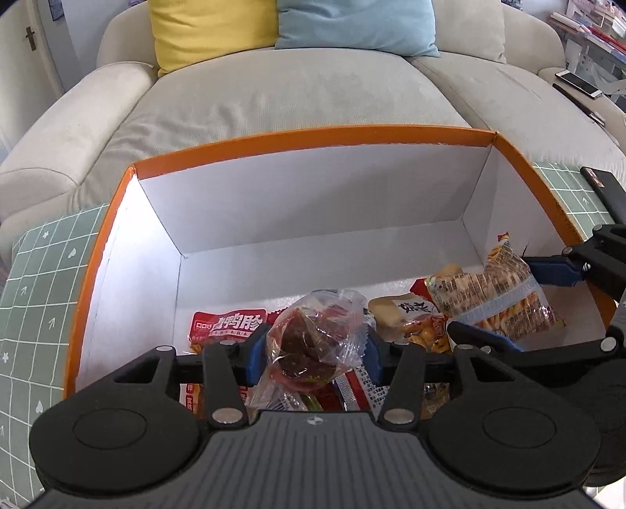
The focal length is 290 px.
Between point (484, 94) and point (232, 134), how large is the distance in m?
0.532

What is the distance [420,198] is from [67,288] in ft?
1.279

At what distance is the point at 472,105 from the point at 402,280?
463 millimetres

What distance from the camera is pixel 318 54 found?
56.7 centimetres

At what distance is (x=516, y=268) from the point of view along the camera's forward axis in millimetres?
148

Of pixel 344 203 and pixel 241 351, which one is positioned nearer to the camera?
pixel 241 351

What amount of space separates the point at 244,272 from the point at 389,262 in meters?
0.129

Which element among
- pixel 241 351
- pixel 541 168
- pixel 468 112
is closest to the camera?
pixel 241 351

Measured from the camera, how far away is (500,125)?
42.3cm

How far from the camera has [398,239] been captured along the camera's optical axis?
267 millimetres

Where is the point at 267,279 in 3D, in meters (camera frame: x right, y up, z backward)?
(-0.040, -0.016, -0.248)

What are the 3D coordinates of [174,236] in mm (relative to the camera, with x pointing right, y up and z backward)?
(-124, 22, -239)

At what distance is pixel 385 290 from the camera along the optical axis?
0.239m

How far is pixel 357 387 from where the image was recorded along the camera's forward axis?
171mm

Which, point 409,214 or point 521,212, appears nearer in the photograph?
point 521,212

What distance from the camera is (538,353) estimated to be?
0.086 m

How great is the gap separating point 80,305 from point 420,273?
251 millimetres

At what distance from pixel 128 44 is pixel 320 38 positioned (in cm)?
64.6

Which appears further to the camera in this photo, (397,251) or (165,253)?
(397,251)

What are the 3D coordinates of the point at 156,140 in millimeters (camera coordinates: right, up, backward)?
(-252, 193, -390)

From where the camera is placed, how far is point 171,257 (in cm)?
24.1

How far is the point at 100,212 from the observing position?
31.3cm

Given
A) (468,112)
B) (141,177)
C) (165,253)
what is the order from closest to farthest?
(141,177) → (165,253) → (468,112)
